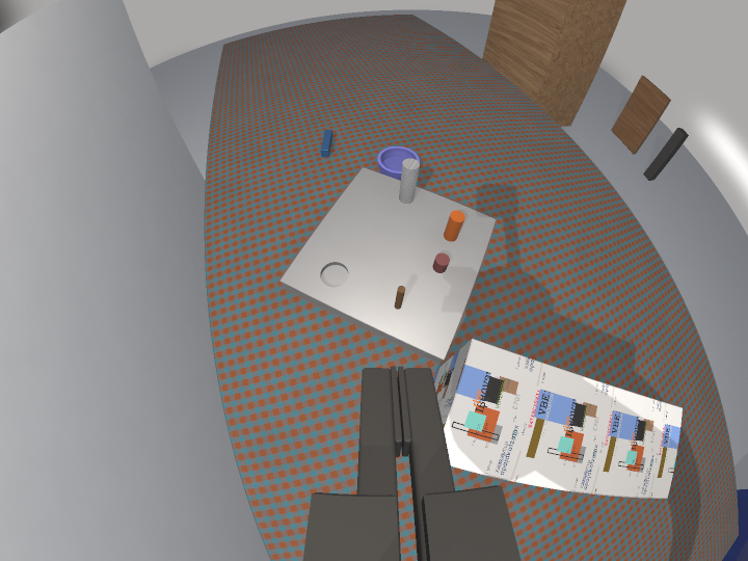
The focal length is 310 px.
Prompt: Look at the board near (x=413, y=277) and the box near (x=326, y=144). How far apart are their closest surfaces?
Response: roughly 6.6 cm

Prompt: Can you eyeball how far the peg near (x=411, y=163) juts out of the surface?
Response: roughly 5.8 cm

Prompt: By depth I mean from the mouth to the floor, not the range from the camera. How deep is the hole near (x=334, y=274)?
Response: roughly 0.7 cm

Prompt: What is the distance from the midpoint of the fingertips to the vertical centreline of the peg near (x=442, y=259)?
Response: roughly 15.5 cm

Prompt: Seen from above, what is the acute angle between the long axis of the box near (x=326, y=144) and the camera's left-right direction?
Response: roughly 89 degrees

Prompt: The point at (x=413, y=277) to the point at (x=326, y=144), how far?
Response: roughly 25.0 cm

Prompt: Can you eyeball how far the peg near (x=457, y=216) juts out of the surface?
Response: roughly 3.7 cm

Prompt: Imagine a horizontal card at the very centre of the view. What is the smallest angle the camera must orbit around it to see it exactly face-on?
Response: roughly 26 degrees

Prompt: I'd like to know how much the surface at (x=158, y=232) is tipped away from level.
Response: roughly 90 degrees

